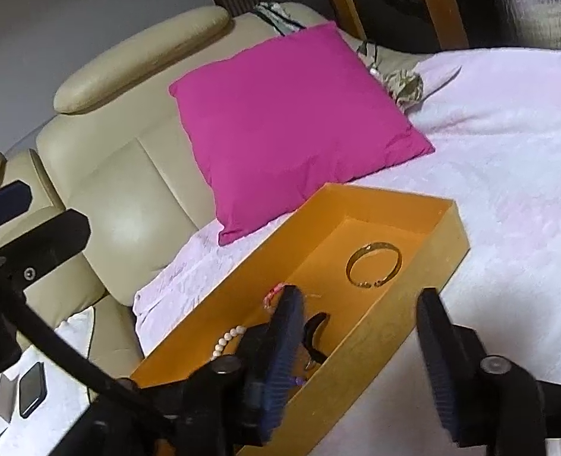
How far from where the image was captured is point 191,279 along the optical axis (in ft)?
1.956

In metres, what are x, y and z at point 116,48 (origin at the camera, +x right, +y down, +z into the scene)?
(-0.435, -0.427, 0.773)

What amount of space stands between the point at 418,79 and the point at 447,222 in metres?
0.426

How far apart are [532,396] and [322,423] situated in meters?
0.238

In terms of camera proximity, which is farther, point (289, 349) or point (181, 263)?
point (181, 263)

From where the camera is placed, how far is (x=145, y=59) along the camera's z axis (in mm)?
778

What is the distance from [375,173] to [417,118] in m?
0.183

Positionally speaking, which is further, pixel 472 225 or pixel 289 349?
pixel 472 225

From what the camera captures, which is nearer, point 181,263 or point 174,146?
point 181,263

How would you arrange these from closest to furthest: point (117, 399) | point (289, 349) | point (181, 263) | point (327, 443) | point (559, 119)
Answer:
1. point (117, 399)
2. point (289, 349)
3. point (327, 443)
4. point (559, 119)
5. point (181, 263)

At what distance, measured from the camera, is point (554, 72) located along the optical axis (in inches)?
17.95

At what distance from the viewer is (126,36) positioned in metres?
3.571

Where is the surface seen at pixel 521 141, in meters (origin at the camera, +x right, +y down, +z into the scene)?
(0.366, -0.131, 0.461)

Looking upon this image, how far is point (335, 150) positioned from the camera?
569 millimetres

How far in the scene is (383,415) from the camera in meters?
0.253

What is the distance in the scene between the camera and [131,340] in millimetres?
624

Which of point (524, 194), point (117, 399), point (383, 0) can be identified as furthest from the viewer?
point (383, 0)

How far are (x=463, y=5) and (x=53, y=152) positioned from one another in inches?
44.18

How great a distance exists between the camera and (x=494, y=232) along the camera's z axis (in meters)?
0.337

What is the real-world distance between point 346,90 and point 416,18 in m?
0.497

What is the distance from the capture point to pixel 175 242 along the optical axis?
2.222ft

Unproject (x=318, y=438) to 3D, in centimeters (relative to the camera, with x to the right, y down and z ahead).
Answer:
(2.3, 17.2, 26.2)

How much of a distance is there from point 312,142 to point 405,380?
0.406 m
